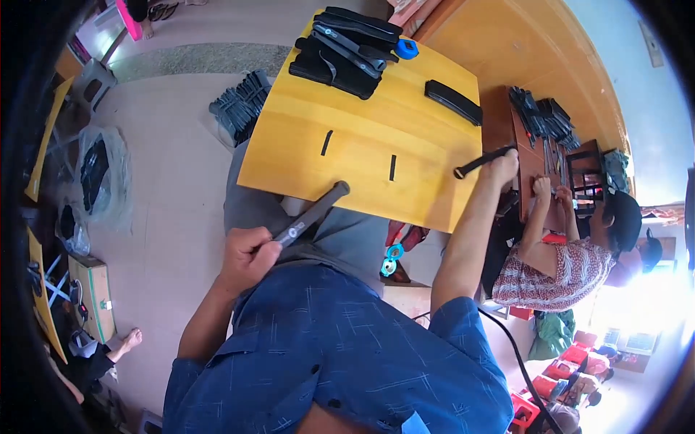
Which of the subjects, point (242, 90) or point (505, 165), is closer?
point (505, 165)

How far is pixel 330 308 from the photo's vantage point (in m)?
0.314

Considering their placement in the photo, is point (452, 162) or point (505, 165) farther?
point (452, 162)

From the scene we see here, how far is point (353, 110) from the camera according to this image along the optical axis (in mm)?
470

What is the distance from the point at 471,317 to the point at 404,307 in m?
0.512

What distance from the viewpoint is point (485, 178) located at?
15.85 inches

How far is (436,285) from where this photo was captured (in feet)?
1.267

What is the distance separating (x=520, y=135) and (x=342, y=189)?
0.716 metres

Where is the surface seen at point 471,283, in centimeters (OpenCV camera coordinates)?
(19.7, 11.8, 36.1)

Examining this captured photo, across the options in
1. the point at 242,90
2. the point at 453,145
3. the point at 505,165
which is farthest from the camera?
the point at 242,90

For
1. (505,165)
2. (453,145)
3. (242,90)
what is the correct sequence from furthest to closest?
(242,90) > (453,145) > (505,165)

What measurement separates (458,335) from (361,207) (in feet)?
1.012

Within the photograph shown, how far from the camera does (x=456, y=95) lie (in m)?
0.536

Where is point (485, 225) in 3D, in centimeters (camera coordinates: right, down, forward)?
(23.5, 1.3, 38.4)

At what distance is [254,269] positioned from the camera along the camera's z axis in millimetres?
262

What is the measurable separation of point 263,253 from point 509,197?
4.426 feet

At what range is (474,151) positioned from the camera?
57.7 cm

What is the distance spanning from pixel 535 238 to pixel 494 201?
32.6 cm

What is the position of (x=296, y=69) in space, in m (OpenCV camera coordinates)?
(-0.151, -0.338, 0.410)

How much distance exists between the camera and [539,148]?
2.233ft

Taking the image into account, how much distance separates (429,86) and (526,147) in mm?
448

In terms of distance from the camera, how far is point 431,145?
0.521m
